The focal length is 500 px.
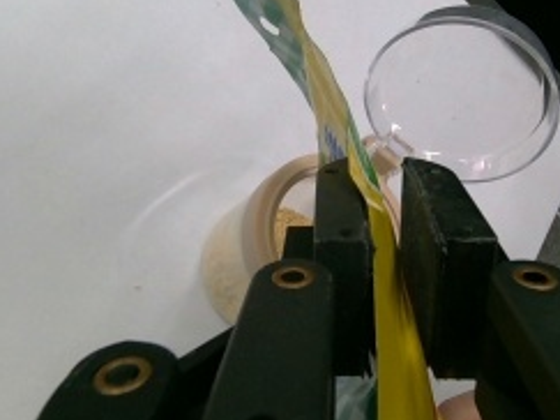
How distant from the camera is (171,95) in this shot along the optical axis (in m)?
0.315

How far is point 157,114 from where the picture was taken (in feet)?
1.012

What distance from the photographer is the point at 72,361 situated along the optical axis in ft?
0.857

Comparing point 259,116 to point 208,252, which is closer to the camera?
point 208,252

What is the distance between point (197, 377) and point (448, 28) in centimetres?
15.9

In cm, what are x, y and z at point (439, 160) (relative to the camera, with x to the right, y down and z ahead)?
(7.4, -2.3, 22.5)

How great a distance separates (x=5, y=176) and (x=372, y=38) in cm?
27.0

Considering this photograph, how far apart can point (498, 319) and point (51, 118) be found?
0.276m

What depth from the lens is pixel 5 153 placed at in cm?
27.4

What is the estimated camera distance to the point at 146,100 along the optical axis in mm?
308

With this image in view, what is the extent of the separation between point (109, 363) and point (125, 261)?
0.226 meters

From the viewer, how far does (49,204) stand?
276 millimetres

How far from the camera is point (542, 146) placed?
193 millimetres

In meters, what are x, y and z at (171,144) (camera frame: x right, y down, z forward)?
(-0.064, -0.040, 0.307)

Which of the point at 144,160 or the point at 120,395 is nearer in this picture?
the point at 120,395

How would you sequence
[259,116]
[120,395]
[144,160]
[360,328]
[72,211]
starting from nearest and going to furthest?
[120,395], [360,328], [72,211], [144,160], [259,116]

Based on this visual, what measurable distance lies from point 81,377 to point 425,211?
0.058 metres

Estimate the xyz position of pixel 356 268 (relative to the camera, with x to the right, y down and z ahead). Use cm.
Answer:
(1.3, 1.0, 8.1)

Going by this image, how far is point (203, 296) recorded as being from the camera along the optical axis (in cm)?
29.1

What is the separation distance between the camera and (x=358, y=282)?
82 mm

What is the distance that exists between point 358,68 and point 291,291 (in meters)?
0.330

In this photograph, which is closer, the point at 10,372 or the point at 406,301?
the point at 406,301

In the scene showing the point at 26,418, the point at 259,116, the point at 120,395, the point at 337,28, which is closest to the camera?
the point at 120,395
